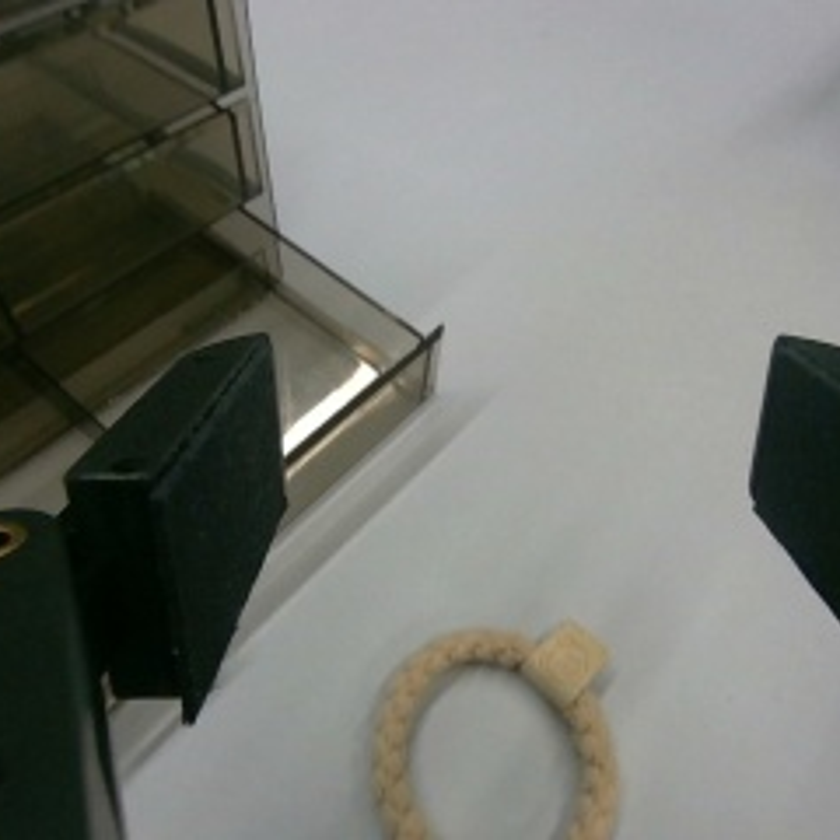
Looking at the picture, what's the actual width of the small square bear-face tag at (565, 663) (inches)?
0.7 in.
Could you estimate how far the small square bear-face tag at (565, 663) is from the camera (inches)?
7.0 in.
